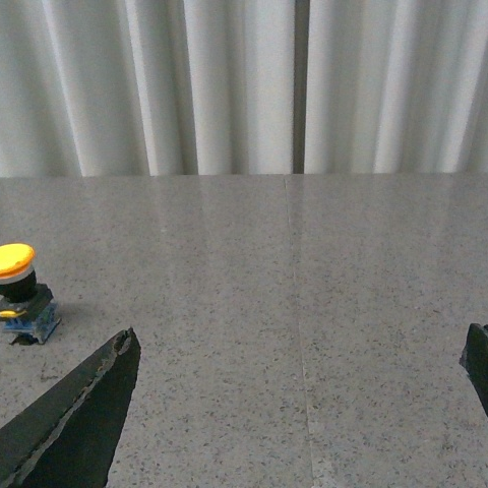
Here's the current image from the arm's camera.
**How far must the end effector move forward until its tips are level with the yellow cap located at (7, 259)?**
About 17.4 centimetres.

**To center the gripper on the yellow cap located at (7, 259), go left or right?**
I'd say left.

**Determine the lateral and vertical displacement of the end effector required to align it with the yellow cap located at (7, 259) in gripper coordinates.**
You'd move 19.2 centimetres to the left and 8.5 centimetres down.

